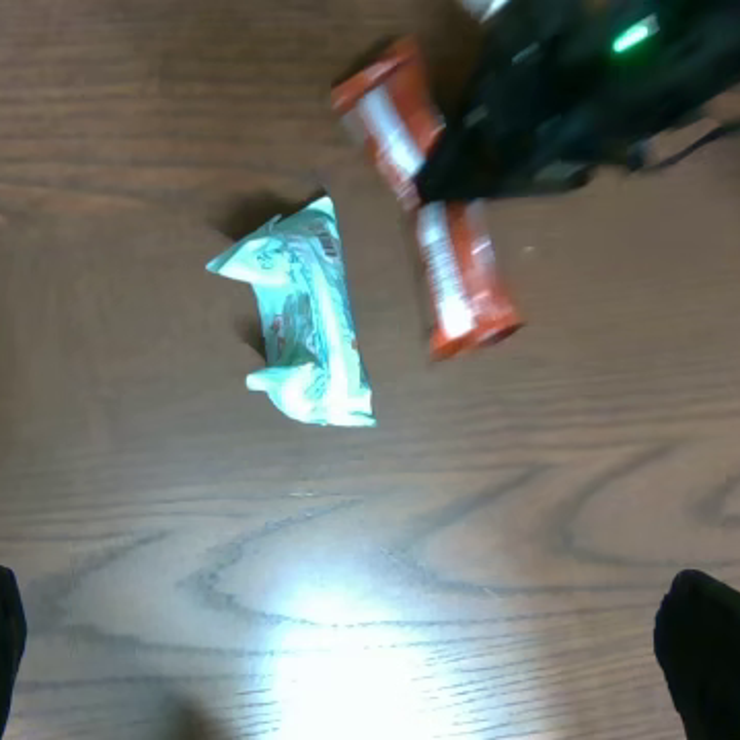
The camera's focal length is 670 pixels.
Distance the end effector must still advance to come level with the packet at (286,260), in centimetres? Estimated 28.3 cm.
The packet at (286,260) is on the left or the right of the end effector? Left.
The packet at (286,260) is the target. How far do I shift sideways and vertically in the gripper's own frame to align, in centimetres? It's 2.7 cm to the left and 3.4 cm down in the gripper's frame.
